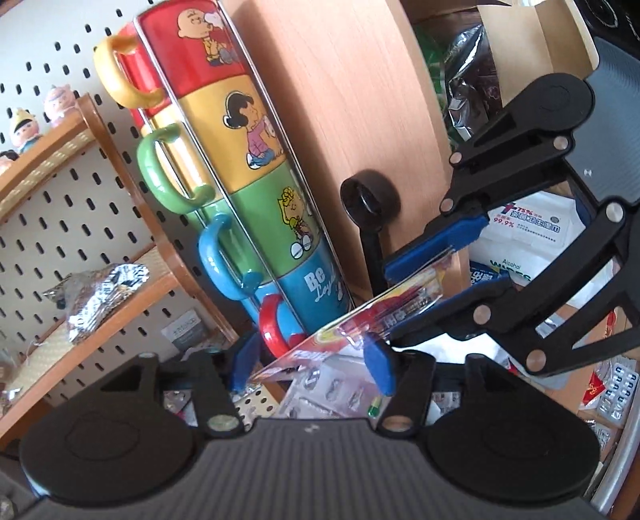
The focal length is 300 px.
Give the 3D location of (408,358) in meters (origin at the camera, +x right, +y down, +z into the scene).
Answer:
(0.034, 0.033, 0.101)

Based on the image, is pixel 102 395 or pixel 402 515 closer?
pixel 402 515

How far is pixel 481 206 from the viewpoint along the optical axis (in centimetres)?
13.1

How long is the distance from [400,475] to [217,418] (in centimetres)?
4.2

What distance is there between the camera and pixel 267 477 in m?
0.04

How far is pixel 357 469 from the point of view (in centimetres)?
4.4

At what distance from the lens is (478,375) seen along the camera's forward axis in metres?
0.08

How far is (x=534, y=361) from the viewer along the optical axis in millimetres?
81

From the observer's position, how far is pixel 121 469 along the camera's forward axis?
0.123ft

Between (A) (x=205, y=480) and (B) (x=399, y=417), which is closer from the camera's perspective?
(A) (x=205, y=480)

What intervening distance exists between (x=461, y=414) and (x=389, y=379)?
1.68 inches

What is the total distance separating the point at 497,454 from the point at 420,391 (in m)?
0.03

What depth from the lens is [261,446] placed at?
5.1cm

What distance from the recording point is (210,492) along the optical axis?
0.04 meters

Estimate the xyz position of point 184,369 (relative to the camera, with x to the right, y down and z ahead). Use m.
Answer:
(-0.042, 0.034, 0.087)

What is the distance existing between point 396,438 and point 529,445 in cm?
3.1

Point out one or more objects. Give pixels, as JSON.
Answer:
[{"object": "stacked cartoon mugs", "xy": [256, 160]}, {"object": "black knob", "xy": [370, 196]}]
